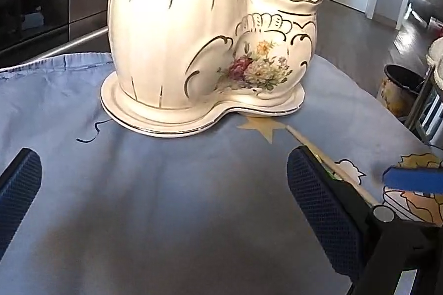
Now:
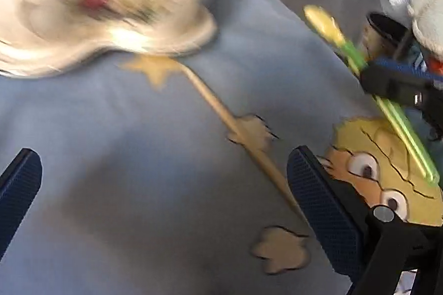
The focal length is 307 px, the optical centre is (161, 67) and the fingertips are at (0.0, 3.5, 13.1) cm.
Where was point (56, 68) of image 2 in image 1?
[198, 127]
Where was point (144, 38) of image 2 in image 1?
[261, 101]
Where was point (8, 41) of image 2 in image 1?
[153, 103]
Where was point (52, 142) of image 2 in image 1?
[203, 192]
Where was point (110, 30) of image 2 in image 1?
[237, 95]
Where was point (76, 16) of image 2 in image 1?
[221, 83]
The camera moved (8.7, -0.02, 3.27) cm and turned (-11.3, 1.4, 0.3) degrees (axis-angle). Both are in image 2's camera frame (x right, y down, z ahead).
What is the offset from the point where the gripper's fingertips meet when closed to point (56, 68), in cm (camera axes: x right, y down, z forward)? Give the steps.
Match in image 1: (198, 127)
Lens distortion: small
Without the rotation = (198, 127) rotated by (11.3, -1.4, -0.3) degrees = (190, 65)
Parallax in x = 190 - 56 = 134 px
Pixels from centre = 190 - 161 = 29 px
Depth = (focal length · move right - pixels from centre · move ahead) / parallax = (307 · 8.7 - 29 · 3.27) / 134 = (2670.9 - 94.83) / 134 = 2576.07 / 134 = 19.2 cm
Right of the camera ≈ -6.9 cm
Down from the camera ≈ 0.0 cm
From the fingertips = (right, down, depth) - fingertips = (-6.9, 0.0, 19.2) - (0.0, 3.5, 13.1) = (-6.9, -3.5, 6.1) cm
Between the fingers? no
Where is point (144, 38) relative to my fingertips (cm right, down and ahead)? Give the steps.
Match in image 1: (261, 101)
Lens distortion: small
Without the rotation = (261, 101) rotated by (11.3, -1.4, -0.3) degrees = (253, 40)
Parallax in x = 253 - 144 = 109 px
Pixels from centre = 253 - 161 = 92 px
Depth = (focal length · move right - pixels from centre · move ahead) / parallax = (307 · 8.7 - 92 · 3.27) / 109 = (2670.9 - 300.84) / 109 = 2370.06 / 109 = 21.7 cm
Right of the camera = (x - centre x) · depth / focal length = (144 - 161) · 21.7 / 307 = -1.2 cm
Down from the camera = (y - centre y) · depth / focal length = (38 - 67) · 21.7 / 307 = -2.0 cm
From the fingertips = (right, down, depth) - fingertips = (-1.2, -2.0, 21.7) - (0.0, 3.5, 13.1) = (-1.2, -5.5, 8.6) cm
Between the fingers? no
